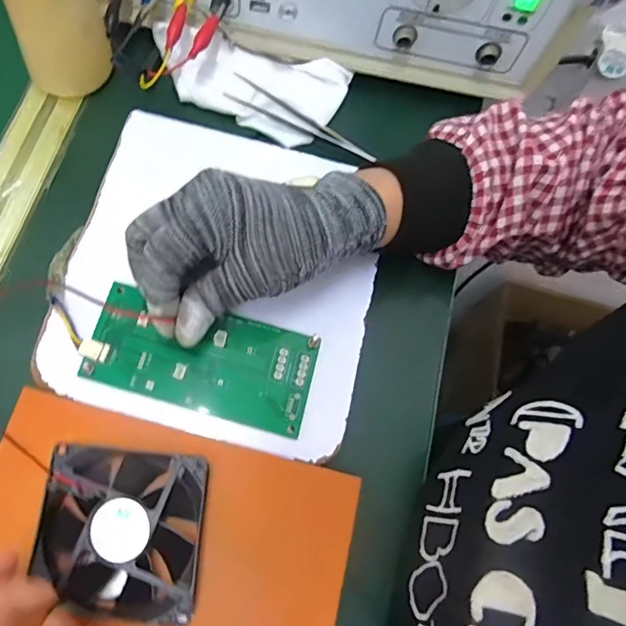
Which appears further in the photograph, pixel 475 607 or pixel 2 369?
pixel 2 369

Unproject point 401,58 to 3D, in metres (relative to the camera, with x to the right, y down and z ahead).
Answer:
(0.059, -0.183, 0.399)

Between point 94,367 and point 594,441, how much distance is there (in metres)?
0.25

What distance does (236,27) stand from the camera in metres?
0.39

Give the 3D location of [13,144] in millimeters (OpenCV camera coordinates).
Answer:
(-223, -125, 351)

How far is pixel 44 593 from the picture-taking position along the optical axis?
16.4 centimetres

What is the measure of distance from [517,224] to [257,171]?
16.8 cm

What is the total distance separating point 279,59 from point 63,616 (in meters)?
0.40

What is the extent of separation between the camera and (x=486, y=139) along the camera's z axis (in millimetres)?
323

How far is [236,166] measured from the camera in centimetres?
35.1

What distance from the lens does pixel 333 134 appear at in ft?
1.25

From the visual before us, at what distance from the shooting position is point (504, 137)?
0.34 m

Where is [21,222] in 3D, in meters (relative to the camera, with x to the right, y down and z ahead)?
(-0.206, -0.064, 0.328)

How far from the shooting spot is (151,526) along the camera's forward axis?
22.4 cm

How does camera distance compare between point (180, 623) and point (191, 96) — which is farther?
point (191, 96)

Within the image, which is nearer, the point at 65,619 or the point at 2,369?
the point at 65,619

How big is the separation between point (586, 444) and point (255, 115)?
300 millimetres

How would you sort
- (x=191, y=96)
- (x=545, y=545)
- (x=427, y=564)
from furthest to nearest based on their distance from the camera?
1. (x=191, y=96)
2. (x=427, y=564)
3. (x=545, y=545)

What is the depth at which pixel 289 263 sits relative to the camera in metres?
0.27

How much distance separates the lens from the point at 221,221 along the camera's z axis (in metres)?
0.25

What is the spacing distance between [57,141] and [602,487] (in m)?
0.39

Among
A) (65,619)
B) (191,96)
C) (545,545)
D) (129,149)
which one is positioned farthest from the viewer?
(191,96)

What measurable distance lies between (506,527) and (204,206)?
202 mm
